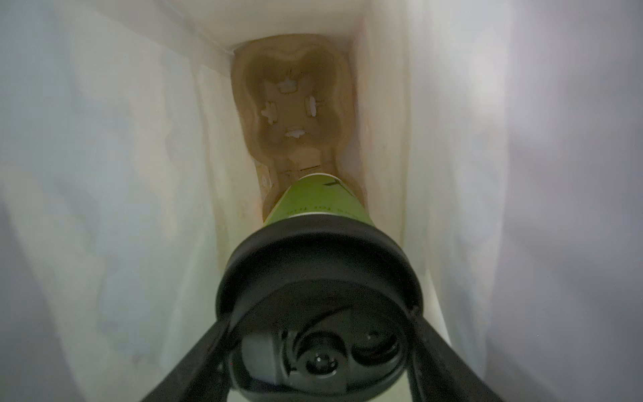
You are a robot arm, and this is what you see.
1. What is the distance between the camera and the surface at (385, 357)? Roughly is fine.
Somewhere near 7 cm.
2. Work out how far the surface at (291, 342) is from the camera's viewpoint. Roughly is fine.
The surface at (291, 342) sits about 7 cm away.
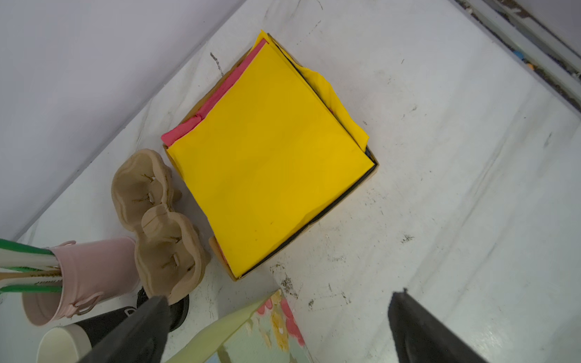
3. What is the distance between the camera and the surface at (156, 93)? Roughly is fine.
Somewhere near 42 cm.
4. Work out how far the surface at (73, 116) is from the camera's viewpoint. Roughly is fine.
The surface at (73, 116) sits about 39 cm away.
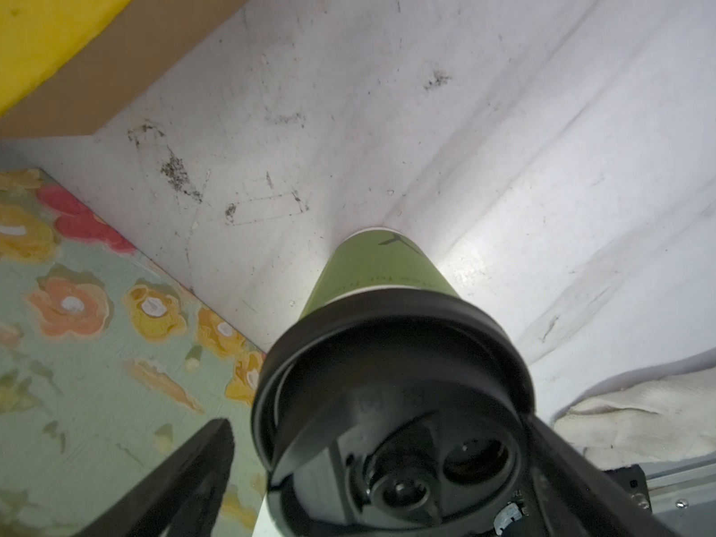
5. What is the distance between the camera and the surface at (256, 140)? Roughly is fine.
Somewhere near 17 cm.
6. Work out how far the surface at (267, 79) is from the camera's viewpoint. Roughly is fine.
The surface at (267, 79) sits about 16 cm away.
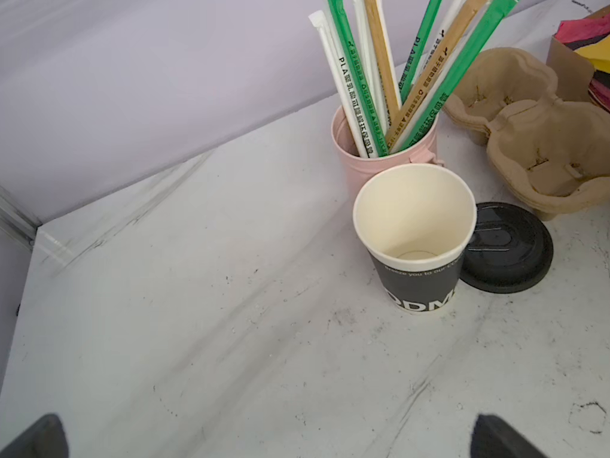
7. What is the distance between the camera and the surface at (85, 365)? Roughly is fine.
Somewhere near 45 cm.
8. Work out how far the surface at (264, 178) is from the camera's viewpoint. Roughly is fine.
The surface at (264, 178) sits about 53 cm away.
